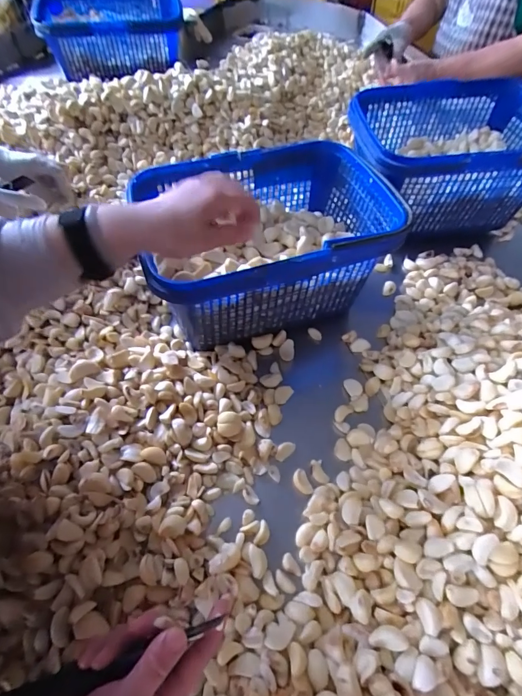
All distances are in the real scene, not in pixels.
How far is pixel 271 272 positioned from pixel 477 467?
30.4cm

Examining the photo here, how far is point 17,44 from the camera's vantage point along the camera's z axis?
1.08 meters

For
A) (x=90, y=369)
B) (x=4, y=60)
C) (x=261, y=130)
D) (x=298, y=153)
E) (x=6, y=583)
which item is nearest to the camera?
(x=6, y=583)

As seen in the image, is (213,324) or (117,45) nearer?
(213,324)

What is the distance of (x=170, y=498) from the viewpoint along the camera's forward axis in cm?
42.0

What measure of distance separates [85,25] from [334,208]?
0.75m

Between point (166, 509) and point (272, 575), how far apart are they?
0.13 m

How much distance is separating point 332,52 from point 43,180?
87.8 cm

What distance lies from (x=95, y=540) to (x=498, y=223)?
31.96 inches

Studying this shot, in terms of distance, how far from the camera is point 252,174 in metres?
0.57

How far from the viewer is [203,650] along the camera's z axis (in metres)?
0.28

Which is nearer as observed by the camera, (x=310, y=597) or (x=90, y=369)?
(x=310, y=597)

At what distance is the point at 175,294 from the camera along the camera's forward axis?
400 millimetres

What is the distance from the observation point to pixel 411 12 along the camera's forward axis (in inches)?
40.03

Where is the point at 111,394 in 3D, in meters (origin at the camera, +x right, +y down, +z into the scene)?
(-0.192, 0.060, 0.467)

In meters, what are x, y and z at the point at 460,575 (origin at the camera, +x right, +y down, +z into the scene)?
(0.185, 0.213, 0.351)

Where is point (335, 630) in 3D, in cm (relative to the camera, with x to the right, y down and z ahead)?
(6.9, 26.6, 34.8)

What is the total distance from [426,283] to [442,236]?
0.15 metres

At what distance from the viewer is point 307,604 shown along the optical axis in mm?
369

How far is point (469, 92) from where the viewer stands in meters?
0.71

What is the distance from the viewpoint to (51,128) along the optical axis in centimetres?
73.2

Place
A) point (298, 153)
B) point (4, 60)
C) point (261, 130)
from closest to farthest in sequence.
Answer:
point (298, 153) → point (261, 130) → point (4, 60)
